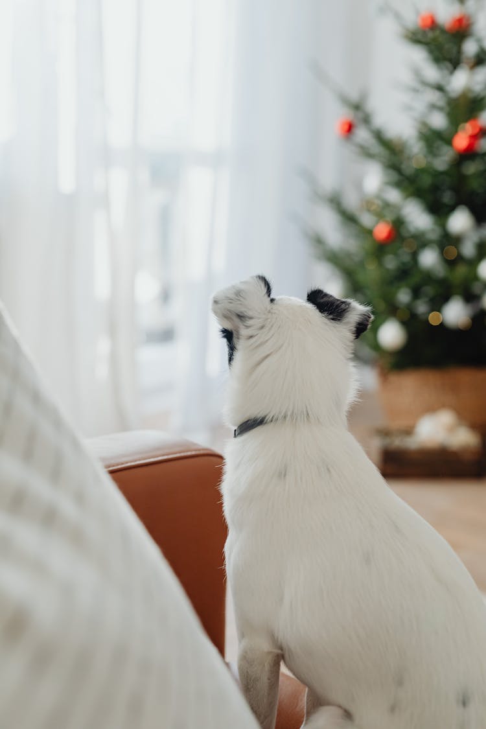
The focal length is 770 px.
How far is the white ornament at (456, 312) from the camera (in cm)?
299.8
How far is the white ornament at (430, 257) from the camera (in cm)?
318.2
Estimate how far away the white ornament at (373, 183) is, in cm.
327.5
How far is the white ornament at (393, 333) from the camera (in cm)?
306.8
